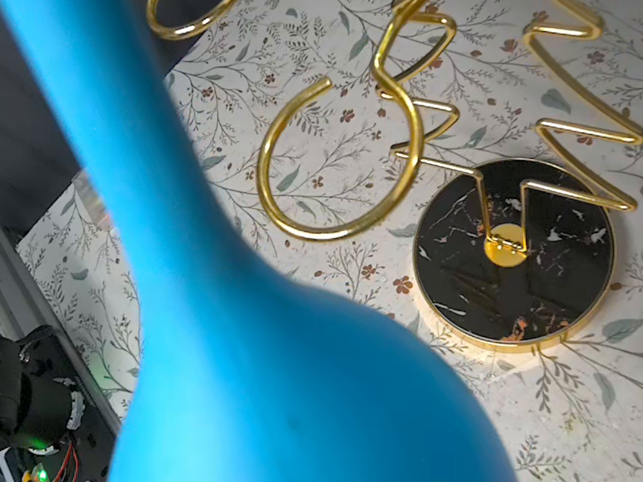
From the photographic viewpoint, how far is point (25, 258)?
65.5 cm

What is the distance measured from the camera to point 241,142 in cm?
59.0

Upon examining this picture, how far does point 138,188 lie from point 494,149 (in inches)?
18.04

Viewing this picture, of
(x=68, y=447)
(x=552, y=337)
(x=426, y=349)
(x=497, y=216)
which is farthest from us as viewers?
(x=68, y=447)

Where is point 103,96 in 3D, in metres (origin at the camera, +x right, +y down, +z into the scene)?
(-0.019, -0.012, 0.044)

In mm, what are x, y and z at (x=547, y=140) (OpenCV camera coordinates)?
(199, -83, 438)

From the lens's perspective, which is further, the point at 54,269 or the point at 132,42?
the point at 54,269

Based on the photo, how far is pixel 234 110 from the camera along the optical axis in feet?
2.022

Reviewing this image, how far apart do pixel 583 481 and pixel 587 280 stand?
13.2 cm

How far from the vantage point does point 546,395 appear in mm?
366

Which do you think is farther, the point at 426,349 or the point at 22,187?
the point at 22,187

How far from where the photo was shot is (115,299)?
567mm

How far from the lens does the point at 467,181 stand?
43.8cm

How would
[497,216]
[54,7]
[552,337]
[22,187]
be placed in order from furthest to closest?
1. [22,187]
2. [497,216]
3. [552,337]
4. [54,7]

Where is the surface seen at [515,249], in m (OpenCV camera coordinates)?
(0.155, 0.006, 0.395)

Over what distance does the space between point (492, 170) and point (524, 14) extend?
0.613 feet

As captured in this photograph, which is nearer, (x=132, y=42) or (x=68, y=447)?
(x=132, y=42)

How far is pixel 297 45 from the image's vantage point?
620 mm

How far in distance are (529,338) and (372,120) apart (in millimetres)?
268

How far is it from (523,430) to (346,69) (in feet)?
1.299

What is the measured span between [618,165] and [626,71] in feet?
0.300

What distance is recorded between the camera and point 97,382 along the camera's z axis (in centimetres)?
53.1

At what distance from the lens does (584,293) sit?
36.5cm
